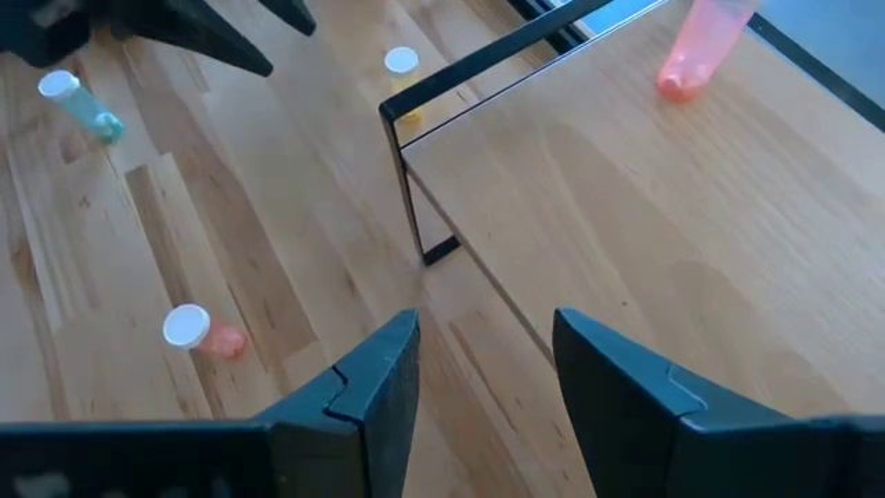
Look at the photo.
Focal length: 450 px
Operator: If an object sitting exactly at the photo's centre swapped places with the red-pink bottle located at (x=689, y=53), which way would that object move, left or right?
Robot: Right.
Operator: If my eyes are on the red-pink bottle located at (x=689, y=53) and I'm where the camera is, should I glance left or right to spot the white cap located at (x=185, y=325)?
Robot: Left.
Operator: Using a camera frame where z increases straight out from the lens, is the z value of the red-pink bottle located at (x=689, y=53) larger than that of the blue bottle located at (x=60, y=87)?
Robot: No.
Operator: Compared with the red-pink bottle located at (x=689, y=53), does the white cap located at (x=185, y=325) have more room between it and the photo's top edge?
Robot: Yes.
Operator: A laser rangefinder at the camera fires one pulse that strikes both the red-pink bottle located at (x=689, y=53) and the blue bottle located at (x=60, y=87). Does the reflection off the red-pink bottle located at (x=689, y=53) come back later?
Robot: No.
